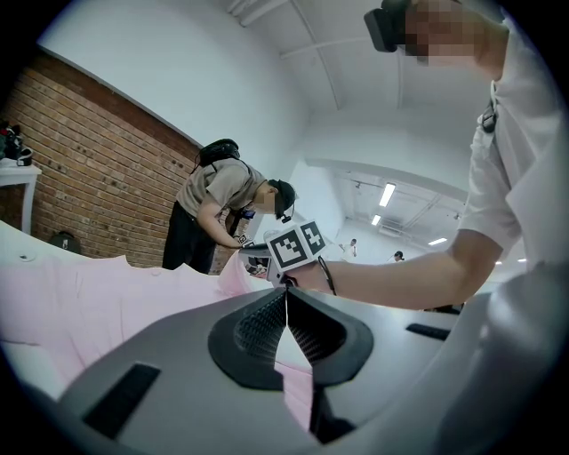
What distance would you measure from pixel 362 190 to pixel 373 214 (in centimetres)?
170.8

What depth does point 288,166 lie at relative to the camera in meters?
1.72

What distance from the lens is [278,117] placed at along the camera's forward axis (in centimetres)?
142.2

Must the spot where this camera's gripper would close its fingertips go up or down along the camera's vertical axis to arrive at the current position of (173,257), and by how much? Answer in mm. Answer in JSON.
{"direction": "down", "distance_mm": 156}

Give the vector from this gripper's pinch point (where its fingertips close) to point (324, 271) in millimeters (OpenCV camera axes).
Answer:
(63, 32, 116)

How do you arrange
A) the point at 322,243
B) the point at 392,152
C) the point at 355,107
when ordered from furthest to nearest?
the point at 355,107 > the point at 392,152 > the point at 322,243

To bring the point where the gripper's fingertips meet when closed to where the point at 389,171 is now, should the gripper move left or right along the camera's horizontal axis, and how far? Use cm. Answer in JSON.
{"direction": "right", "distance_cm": 115.8}

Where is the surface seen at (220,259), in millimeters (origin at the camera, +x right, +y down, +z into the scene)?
(-817, 462, 1582)

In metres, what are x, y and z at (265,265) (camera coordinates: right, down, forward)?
(-0.040, 0.085, 0.265)

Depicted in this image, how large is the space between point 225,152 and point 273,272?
2.610 ft

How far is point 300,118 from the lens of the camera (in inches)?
68.11

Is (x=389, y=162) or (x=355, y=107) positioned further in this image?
(x=355, y=107)

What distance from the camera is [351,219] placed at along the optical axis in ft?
17.15

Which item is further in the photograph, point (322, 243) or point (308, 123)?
point (308, 123)

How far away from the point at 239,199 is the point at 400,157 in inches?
67.20

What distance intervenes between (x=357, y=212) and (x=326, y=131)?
14.025 ft

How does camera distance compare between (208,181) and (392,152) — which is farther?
(392,152)

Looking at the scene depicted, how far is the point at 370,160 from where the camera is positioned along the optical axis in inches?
51.51

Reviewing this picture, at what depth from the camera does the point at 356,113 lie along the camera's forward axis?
151.0cm

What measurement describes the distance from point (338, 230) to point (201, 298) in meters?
5.76

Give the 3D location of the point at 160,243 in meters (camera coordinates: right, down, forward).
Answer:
(-1.136, 0.185, 0.957)

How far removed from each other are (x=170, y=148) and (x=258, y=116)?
938mm

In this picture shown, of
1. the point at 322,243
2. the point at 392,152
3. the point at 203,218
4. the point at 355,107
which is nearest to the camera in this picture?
the point at 322,243

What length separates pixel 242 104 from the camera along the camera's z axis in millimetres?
1022

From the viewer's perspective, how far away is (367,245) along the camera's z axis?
4.73 metres

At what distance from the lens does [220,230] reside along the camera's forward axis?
629 millimetres

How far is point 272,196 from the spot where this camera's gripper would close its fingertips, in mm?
687
